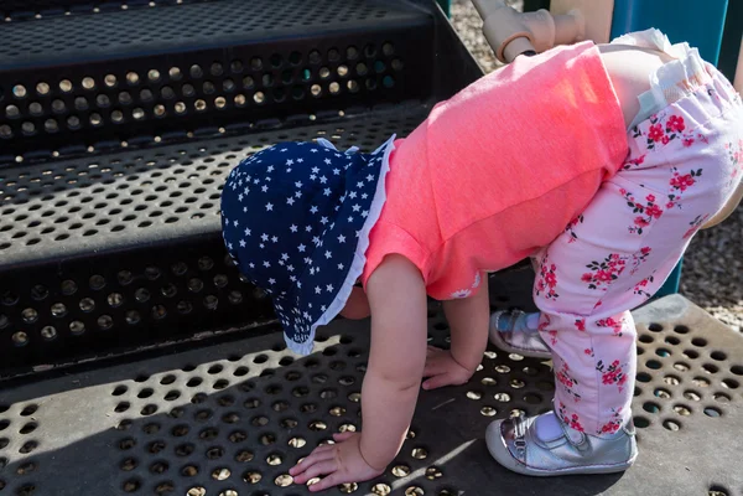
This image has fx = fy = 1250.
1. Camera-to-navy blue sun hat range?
1.16 m
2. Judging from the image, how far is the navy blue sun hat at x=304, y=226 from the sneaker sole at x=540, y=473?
0.32 m
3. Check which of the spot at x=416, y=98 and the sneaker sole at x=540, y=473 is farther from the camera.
the spot at x=416, y=98
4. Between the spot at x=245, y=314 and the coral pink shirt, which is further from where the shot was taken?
the spot at x=245, y=314
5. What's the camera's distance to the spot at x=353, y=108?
1.68 m
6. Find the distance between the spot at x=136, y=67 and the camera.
1.56 m
